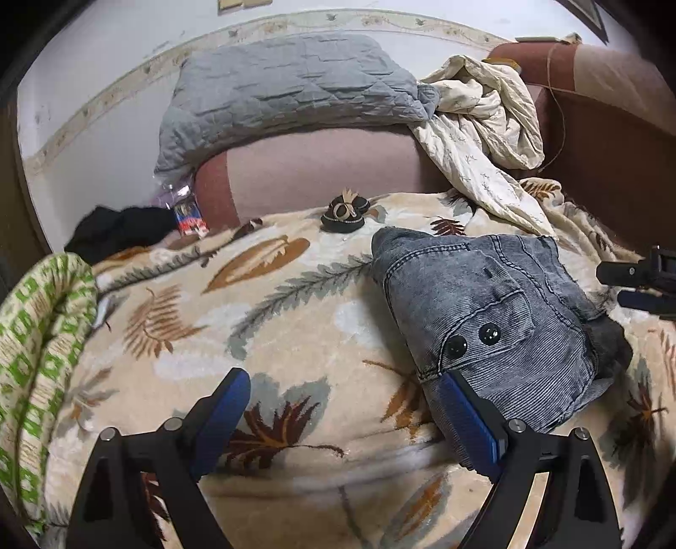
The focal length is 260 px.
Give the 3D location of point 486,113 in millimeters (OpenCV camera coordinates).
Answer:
(348, -436, 432)

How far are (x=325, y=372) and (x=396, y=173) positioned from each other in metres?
0.46

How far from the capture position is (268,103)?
0.40 metres

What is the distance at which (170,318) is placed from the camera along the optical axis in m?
0.29

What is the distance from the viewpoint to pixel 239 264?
36.7 centimetres

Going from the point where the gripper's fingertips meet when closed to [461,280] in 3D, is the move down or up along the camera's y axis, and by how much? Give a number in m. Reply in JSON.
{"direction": "up", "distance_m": 0.046}

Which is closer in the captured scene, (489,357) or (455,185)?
(489,357)

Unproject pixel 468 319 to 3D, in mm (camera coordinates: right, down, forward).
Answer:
(81, 15, 151)

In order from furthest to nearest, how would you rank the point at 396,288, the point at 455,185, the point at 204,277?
1. the point at 455,185
2. the point at 204,277
3. the point at 396,288

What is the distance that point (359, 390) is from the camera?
0.20 meters

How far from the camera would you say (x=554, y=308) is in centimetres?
15.5

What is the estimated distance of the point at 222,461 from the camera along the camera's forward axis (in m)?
0.15

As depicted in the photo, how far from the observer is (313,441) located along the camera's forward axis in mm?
166

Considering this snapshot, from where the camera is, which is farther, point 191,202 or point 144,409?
point 191,202

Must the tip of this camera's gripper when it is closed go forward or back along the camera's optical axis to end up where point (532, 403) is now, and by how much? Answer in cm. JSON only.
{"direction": "back", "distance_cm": 2.4}

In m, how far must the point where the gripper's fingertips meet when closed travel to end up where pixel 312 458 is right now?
0.08

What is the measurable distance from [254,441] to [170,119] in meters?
0.61

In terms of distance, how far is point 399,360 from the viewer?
0.22 meters

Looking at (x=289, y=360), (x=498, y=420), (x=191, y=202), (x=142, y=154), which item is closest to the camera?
(x=498, y=420)

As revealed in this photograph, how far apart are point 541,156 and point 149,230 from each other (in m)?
0.95

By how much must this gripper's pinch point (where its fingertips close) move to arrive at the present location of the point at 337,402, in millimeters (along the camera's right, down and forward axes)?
(-3, 48, 60)

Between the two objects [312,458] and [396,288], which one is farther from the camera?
[396,288]

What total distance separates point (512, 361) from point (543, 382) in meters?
0.03

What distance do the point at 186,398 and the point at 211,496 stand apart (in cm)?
10.1

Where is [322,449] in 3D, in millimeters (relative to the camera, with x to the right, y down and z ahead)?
(-13, 104, 154)

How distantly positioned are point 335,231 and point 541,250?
0.30 meters

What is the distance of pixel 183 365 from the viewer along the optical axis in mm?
227
